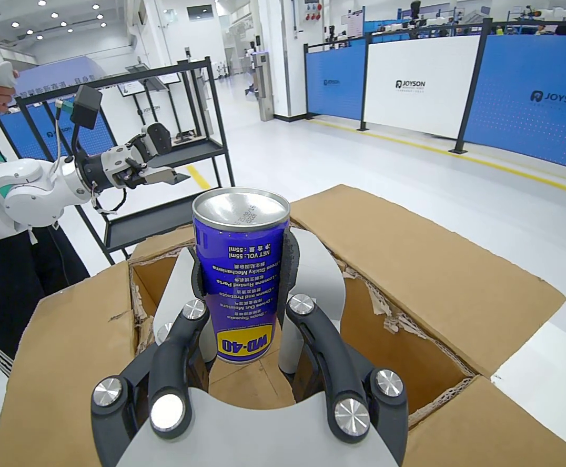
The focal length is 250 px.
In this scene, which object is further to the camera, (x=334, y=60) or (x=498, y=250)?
(x=334, y=60)

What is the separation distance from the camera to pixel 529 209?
172.1 cm

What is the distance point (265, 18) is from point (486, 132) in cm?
343.8

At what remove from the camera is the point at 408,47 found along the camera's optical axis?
2.706 meters

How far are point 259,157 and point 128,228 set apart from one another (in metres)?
2.015

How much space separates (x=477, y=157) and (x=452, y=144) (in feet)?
1.268

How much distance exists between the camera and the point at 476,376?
17.6cm

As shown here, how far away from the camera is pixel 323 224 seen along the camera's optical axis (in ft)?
1.141

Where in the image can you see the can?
[242, 268]

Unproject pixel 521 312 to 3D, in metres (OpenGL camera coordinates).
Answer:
(0.193, -0.064, -0.202)

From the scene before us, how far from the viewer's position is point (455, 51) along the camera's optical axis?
7.696ft

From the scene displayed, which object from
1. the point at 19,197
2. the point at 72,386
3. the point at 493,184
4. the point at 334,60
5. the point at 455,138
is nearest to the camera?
the point at 72,386

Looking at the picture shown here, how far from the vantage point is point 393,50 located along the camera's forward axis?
285.3cm

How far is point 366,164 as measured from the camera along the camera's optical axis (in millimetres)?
2588

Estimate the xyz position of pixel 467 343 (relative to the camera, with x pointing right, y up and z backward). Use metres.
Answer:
(0.141, -0.085, -0.193)

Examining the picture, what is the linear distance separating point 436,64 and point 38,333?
3384 mm

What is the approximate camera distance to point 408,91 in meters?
2.884

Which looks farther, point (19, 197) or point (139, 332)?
point (19, 197)
